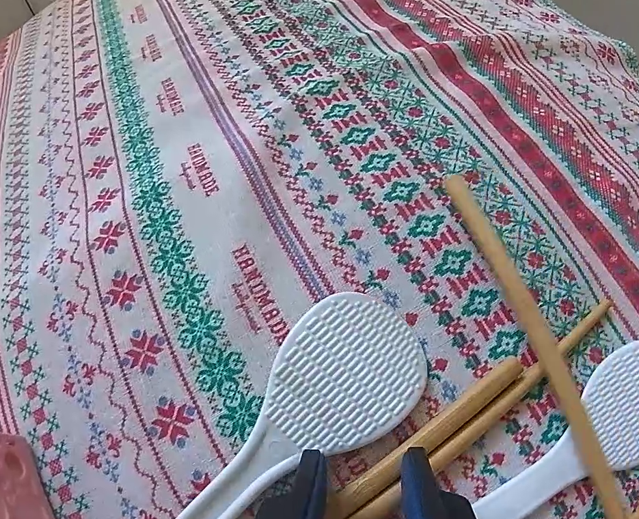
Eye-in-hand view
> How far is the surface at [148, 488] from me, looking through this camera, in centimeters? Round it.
12 centimeters
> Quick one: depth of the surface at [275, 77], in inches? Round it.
9 inches
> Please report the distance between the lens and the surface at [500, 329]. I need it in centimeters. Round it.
14 centimeters
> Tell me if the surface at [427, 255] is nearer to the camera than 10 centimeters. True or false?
false
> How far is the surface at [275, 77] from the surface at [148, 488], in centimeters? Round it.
20 centimeters
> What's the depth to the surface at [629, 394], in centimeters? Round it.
12 centimeters
